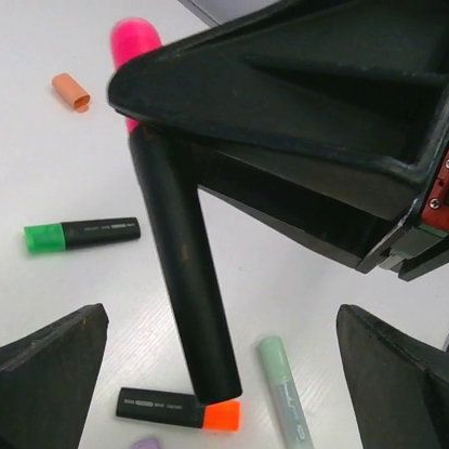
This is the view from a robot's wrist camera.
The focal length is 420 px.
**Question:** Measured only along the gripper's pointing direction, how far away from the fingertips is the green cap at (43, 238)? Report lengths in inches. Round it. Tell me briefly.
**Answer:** About 7 in along the axis.

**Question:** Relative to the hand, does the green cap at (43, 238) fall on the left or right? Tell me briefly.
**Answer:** Should be left.

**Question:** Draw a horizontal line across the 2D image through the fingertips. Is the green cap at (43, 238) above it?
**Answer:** Yes.

